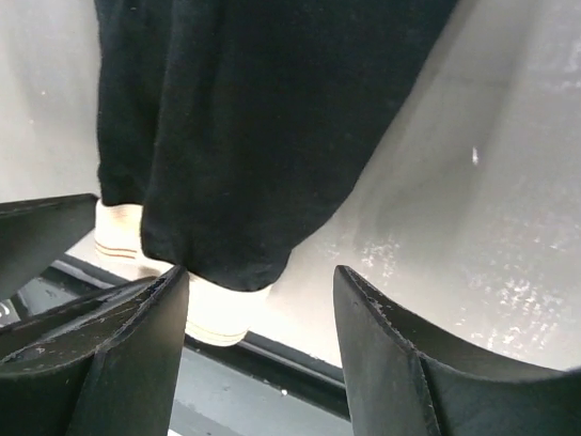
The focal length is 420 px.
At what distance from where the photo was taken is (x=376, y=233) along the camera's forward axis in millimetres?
153

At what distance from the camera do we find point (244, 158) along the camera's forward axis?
137 millimetres

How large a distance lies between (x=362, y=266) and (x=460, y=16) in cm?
9.1

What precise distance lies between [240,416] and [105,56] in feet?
0.740

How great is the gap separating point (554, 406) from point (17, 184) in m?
0.272

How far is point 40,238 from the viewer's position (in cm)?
16.6

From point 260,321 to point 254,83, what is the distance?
0.414 ft

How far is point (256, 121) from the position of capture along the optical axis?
0.428ft

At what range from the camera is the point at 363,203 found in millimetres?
148

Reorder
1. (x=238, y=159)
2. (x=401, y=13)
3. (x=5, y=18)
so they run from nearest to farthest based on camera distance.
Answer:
(x=401, y=13), (x=238, y=159), (x=5, y=18)

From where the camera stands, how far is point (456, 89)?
0.380 ft

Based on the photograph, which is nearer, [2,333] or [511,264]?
[2,333]

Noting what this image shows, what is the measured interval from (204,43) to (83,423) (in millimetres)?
101

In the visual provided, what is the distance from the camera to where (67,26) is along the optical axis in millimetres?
158

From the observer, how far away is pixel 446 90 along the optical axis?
0.117 m

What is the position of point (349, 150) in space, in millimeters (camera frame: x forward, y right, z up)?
(130, 18, 21)

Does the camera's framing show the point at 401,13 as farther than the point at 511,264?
No

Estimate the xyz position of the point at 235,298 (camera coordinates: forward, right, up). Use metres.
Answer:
(0.163, -0.021, -0.031)

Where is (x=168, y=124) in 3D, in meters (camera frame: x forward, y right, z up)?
(0.134, -0.040, 0.030)

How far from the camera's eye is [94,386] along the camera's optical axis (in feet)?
0.214

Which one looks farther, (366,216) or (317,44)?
(366,216)

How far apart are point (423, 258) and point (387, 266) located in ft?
0.047

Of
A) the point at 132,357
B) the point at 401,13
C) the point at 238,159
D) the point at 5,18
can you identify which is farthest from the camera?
the point at 5,18
